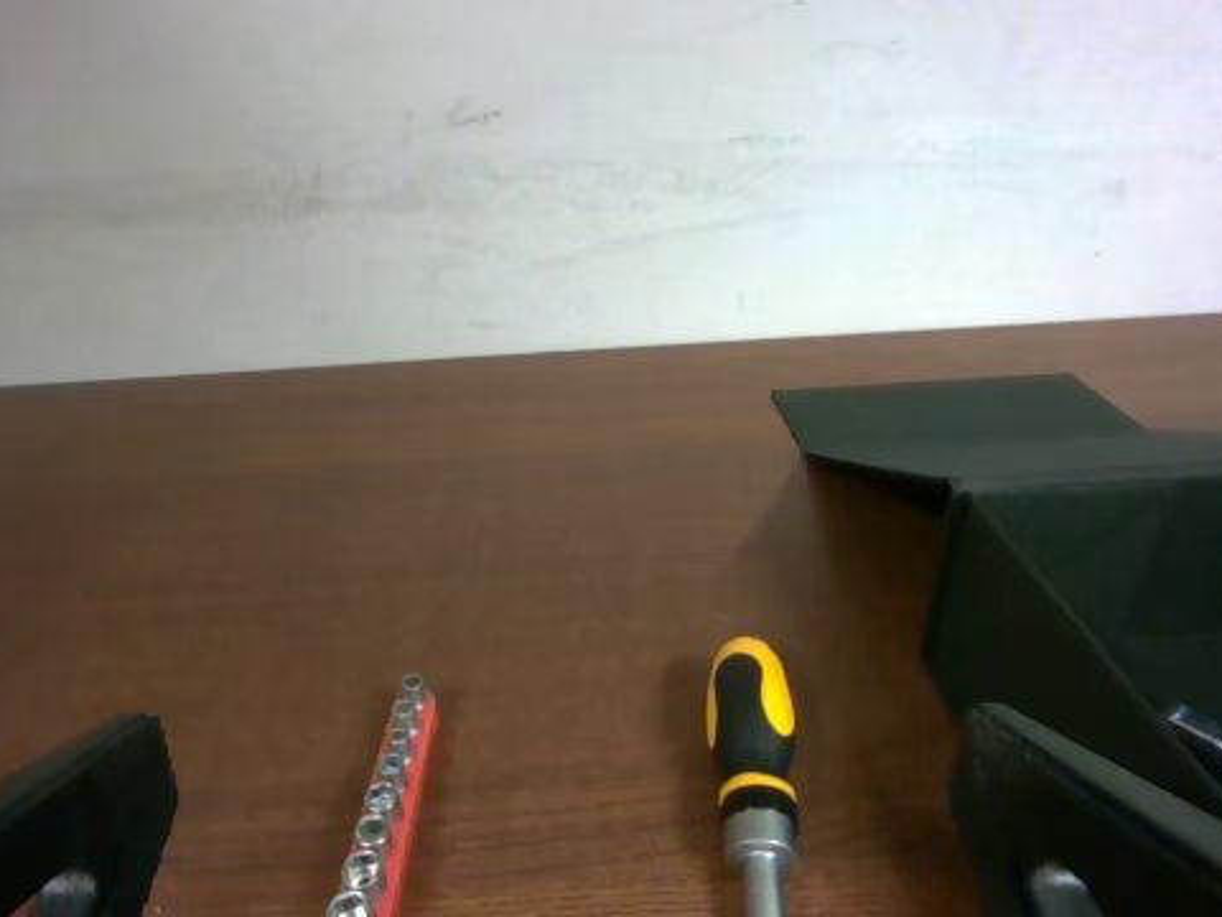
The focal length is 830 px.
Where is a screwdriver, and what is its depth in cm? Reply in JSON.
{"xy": [749, 691], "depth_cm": 28.9}
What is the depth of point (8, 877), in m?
0.07
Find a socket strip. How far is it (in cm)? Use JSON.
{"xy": [388, 826], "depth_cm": 25.8}
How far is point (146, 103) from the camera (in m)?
0.52
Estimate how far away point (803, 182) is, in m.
0.57
